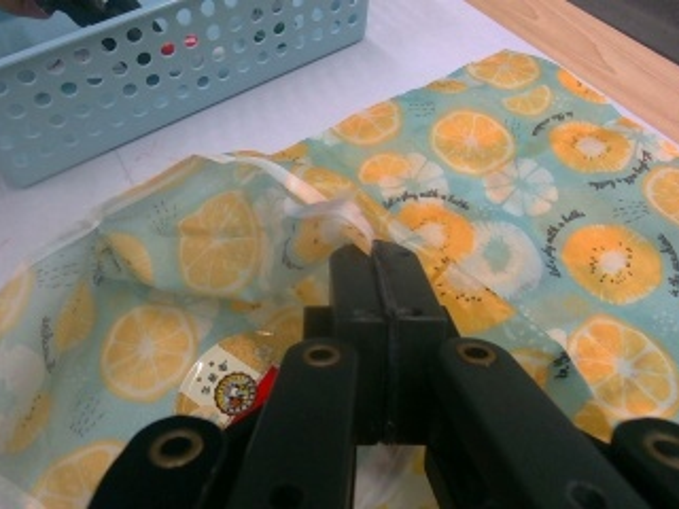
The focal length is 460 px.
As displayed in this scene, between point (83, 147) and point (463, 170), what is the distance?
0.24 metres

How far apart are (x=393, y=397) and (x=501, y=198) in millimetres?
216

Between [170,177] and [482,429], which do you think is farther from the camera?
[170,177]

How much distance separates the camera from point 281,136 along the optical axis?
0.994 feet

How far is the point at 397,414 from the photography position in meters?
0.08

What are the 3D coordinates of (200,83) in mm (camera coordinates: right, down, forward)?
(-92, -113, 301)

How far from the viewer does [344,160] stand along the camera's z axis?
0.937 ft

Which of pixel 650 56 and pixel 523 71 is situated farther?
pixel 650 56

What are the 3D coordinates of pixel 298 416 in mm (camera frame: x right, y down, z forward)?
(-5, 21, 61)

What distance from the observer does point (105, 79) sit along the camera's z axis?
0.26 meters

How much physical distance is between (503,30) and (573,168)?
14.9cm

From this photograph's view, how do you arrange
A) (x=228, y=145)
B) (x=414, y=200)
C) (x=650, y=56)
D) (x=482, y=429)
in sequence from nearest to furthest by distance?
1. (x=482, y=429)
2. (x=414, y=200)
3. (x=228, y=145)
4. (x=650, y=56)

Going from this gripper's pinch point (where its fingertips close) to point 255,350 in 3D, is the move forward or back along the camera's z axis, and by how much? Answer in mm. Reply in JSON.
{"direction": "forward", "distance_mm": 91}

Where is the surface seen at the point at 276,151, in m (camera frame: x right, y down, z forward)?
(-0.040, -0.066, 0.296)

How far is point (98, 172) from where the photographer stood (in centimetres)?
29.0

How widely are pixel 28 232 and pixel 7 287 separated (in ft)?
0.30

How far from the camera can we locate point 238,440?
65mm

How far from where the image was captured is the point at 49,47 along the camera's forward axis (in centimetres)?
22.7

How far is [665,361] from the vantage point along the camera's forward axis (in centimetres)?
22.0

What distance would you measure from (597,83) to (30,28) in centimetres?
45.0

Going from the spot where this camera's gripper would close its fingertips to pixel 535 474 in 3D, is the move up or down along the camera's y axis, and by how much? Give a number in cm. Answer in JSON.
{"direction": "down", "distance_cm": 1.8}

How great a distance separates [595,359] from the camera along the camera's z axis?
0.721 feet

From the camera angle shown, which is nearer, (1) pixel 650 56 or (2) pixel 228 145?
(2) pixel 228 145

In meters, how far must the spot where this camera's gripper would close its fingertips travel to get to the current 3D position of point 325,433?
0.06

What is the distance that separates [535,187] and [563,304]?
0.243 ft

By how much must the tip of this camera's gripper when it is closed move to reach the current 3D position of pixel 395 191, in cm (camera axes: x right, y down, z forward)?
(2.7, -4.4, 16.4)

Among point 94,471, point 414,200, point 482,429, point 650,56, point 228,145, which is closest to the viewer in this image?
point 482,429
